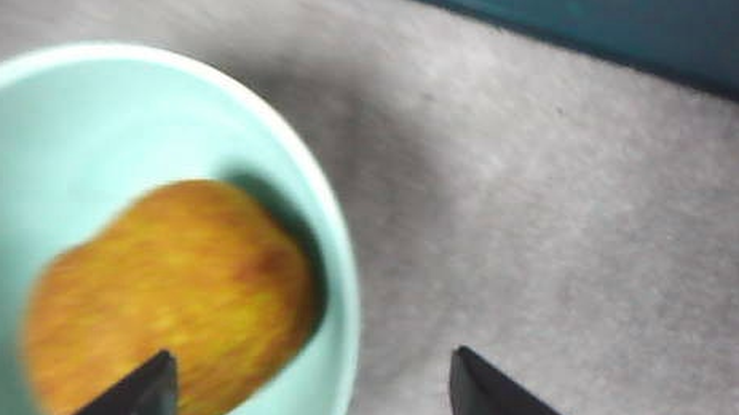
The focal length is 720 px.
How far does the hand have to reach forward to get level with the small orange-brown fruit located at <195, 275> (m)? 0.034 meters
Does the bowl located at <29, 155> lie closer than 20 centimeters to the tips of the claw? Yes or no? yes
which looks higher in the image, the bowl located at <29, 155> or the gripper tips the bowl located at <29, 155>
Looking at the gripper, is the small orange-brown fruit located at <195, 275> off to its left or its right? left
